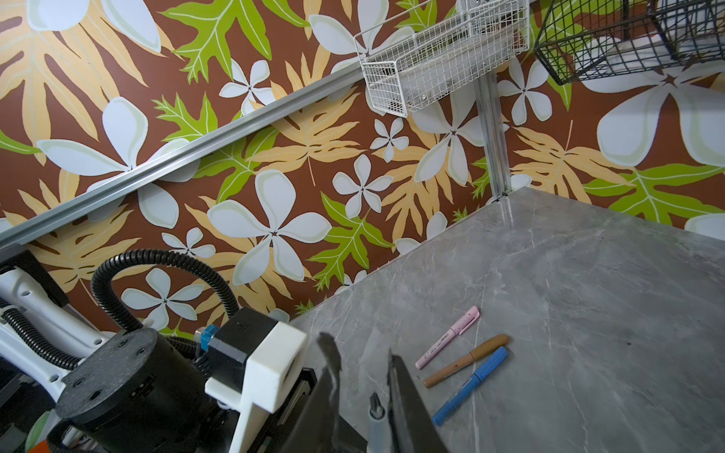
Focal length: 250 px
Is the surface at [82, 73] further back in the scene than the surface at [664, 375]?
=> yes
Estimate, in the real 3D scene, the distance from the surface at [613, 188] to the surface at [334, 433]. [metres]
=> 0.635 m
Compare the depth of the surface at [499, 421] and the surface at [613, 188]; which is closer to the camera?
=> the surface at [499, 421]
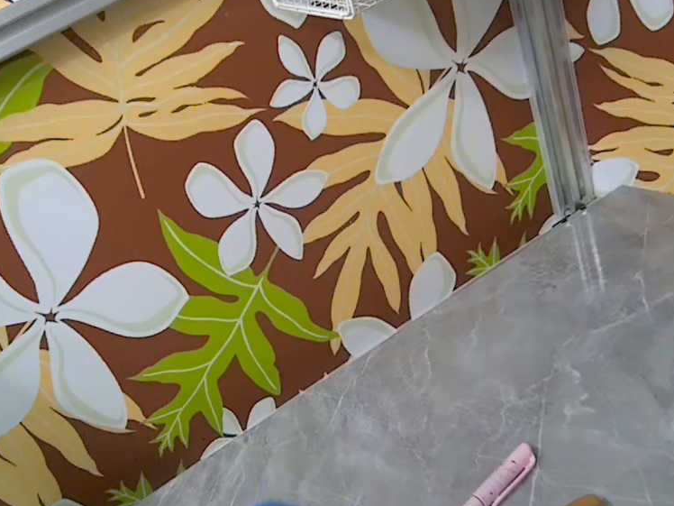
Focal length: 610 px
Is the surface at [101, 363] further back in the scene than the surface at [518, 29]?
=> no
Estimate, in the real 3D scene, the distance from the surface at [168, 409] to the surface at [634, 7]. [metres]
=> 0.606 m
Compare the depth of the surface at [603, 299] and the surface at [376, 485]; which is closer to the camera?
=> the surface at [376, 485]
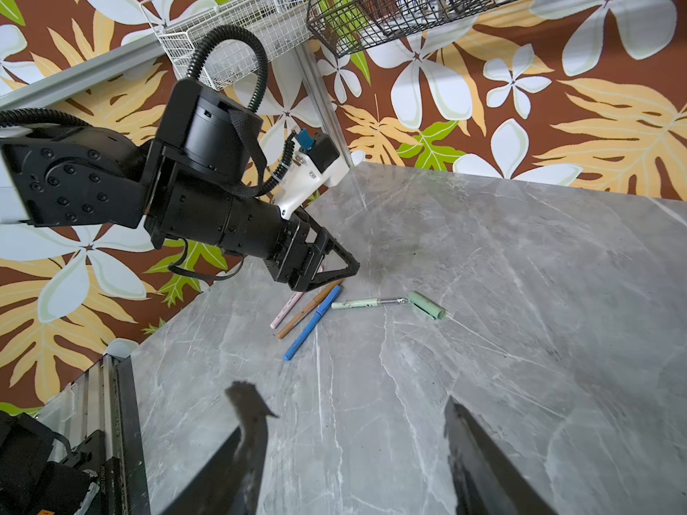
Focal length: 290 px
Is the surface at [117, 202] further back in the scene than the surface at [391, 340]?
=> no
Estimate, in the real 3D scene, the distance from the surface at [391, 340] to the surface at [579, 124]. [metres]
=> 0.392 m
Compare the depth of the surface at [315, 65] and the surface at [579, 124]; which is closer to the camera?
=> the surface at [579, 124]
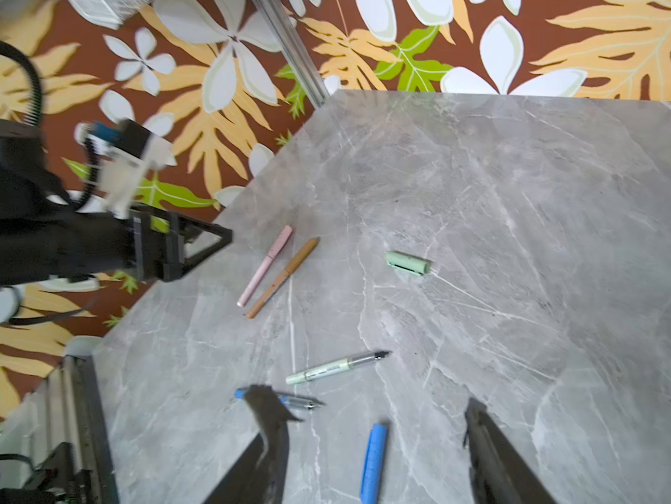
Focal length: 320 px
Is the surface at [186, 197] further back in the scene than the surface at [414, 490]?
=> yes
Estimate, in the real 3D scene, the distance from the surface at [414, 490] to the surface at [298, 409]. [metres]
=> 0.143 m
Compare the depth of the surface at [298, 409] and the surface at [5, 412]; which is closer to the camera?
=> the surface at [298, 409]
